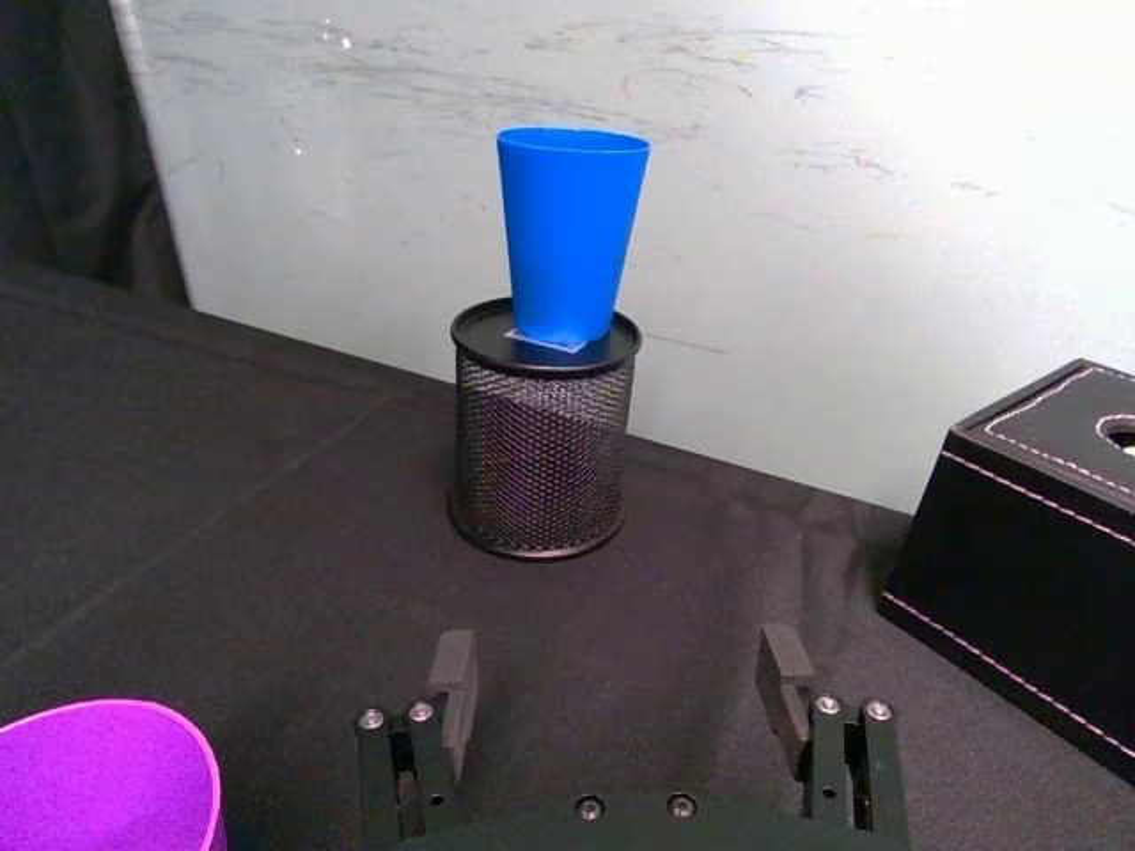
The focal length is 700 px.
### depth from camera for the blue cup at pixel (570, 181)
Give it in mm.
From where the picture was taken, the blue cup at pixel (570, 181) is about 255 mm away.

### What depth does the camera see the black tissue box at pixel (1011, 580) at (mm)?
The distance between the lens and the black tissue box at pixel (1011, 580) is 254 mm.

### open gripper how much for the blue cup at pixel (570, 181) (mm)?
From the image, the width of the blue cup at pixel (570, 181) is estimated at 48 mm.

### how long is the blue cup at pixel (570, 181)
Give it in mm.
Physically, the blue cup at pixel (570, 181) is about 92 mm in length.

